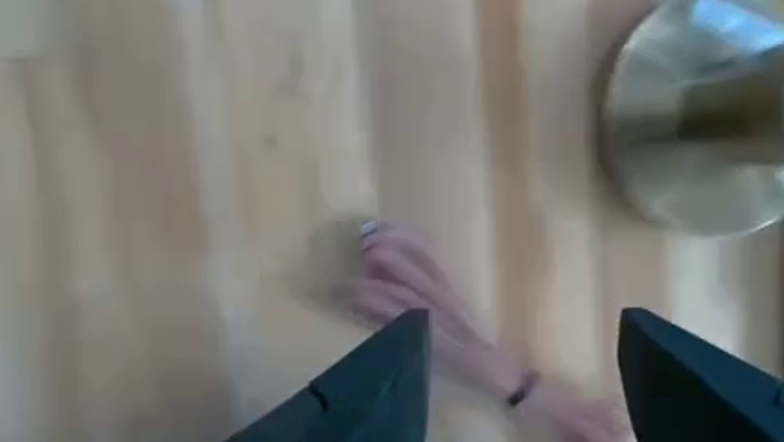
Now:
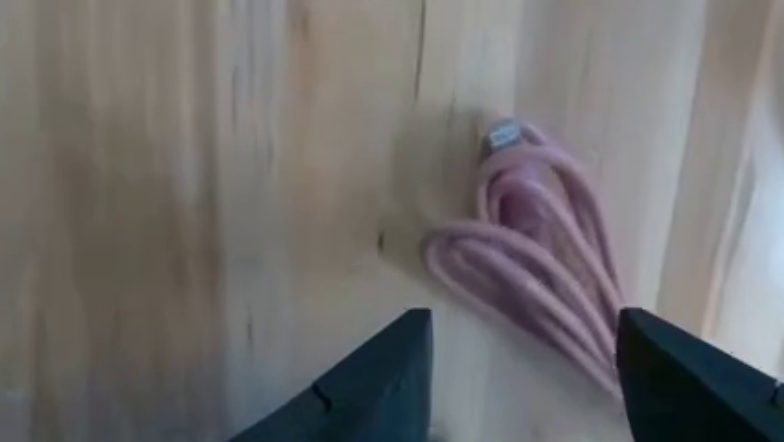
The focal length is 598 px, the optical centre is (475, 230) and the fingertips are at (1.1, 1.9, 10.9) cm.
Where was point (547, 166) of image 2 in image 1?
[400, 244]
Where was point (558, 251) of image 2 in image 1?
[417, 289]
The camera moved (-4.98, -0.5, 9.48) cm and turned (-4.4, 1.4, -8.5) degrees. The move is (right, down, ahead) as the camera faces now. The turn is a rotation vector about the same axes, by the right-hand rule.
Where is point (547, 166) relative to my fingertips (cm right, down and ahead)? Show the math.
Same point in image 1: (400, 244)
Lens distortion: small
Without the rotation = (400, 244) rotated by (4.4, -1.4, 8.5) degrees = (387, 186)
Parallax in x = 387 − 547 = -160 px
Pixels from centre = 387 − 475 = -88 px
Depth = (focal length × move right − pixels from centre × move ahead) ÷ parallax = (598 × (-4.98) − (-88) × 9.48) ÷ (-160) = (-2978.04 − (-834.24)) ÷ (-160) = -2143.8 ÷ (-160) = 13.4 cm
Right of the camera = (x − centre x) × depth ÷ focal length = (547 − 475) × 13.4 ÷ 598 = 1.6 cm
Down from the camera = (y − centre y) × depth ÷ focal length = (166 − 230) × 13.4 ÷ 598 = -1.4 cm
Offset = (right, down, depth) − fingertips = (1.6, -1.4, 13.4) − (1.1, 1.9, 10.9) = (0.5, -3.3, 2.5) cm
Between the fingers? no
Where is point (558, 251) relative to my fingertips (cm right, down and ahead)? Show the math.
Same point in image 1: (417, 289)
Lens distortion: small
Without the rotation = (417, 289) rotated by (4.4, -1.4, 8.5) degrees = (398, 233)
Parallax in x = 398 − 558 = -160 px
Pixels from centre = 398 − 475 = -77 px
Depth = (focal length × move right − pixels from centre × move ahead) ÷ parallax = (598 × (-4.98) − (-77) × 9.48) ÷ (-160) = (-2978.04 − (-729.96)) ÷ (-160) = -2248.08 ÷ (-160) = 14.1 cm
Right of the camera = (x − centre x) × depth ÷ focal length = (558 − 475) × 14.1 ÷ 598 = 2.0 cm
Down from the camera = (y − centre y) × depth ÷ focal length = (251 − 230) × 14.1 ÷ 598 = 0.5 cm
Offset = (right, down, depth) − fingertips = (2.0, 0.5, 14.1) − (1.1, 1.9, 10.9) = (0.9, -1.4, 3.2) cm
Between the fingers? no
